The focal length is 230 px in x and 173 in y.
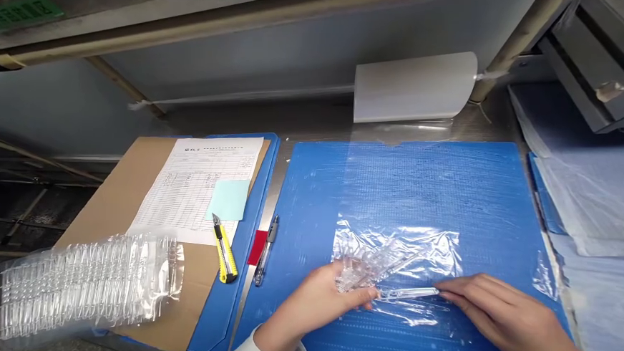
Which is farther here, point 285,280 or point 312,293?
point 285,280

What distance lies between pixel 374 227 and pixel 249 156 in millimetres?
289

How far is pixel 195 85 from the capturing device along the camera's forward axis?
21.99 inches

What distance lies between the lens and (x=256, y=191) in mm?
402

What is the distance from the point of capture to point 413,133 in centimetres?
42.9

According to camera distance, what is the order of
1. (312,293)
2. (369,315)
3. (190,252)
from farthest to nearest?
(190,252) → (369,315) → (312,293)

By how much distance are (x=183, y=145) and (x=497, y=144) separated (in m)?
0.599

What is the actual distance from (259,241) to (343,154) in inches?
9.88

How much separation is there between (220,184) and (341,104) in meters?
0.359

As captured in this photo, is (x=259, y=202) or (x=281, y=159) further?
(x=281, y=159)

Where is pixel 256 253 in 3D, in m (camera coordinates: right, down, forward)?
(-0.088, 0.163, 0.336)

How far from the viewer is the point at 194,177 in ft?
1.438

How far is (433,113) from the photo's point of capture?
1.306 feet

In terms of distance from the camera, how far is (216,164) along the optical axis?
0.450 metres

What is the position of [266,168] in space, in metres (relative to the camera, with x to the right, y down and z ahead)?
(-0.089, -0.019, 0.432)

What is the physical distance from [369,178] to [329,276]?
0.728ft

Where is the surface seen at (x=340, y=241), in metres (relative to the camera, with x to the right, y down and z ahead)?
(0.041, 0.130, 0.327)

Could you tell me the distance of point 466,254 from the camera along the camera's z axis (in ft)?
1.007

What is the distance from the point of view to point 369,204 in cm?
36.3

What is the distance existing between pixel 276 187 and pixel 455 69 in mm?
354

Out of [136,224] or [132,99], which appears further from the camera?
[132,99]

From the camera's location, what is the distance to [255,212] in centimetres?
37.5

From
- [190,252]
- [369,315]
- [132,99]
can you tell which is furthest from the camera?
[132,99]
